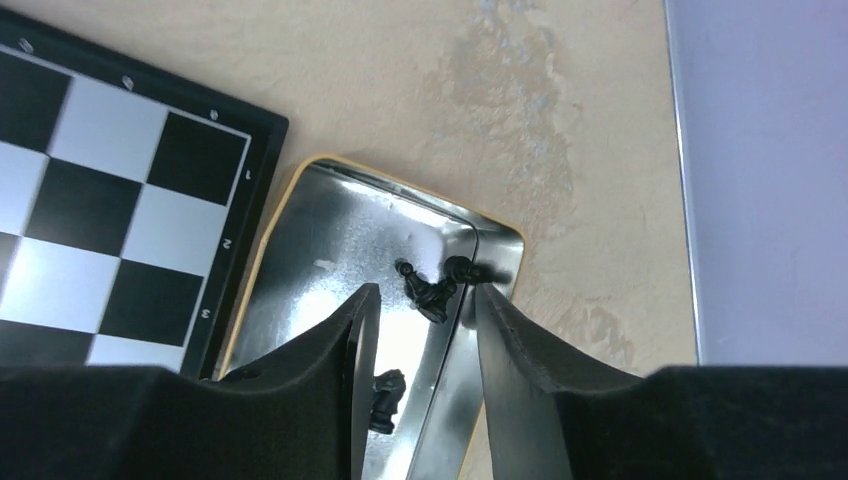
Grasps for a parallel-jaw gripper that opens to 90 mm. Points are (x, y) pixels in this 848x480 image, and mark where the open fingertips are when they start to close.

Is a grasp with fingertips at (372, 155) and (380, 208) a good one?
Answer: Yes

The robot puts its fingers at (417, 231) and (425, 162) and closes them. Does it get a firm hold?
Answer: Yes

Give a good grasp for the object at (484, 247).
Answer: [[353, 137], [362, 208]]

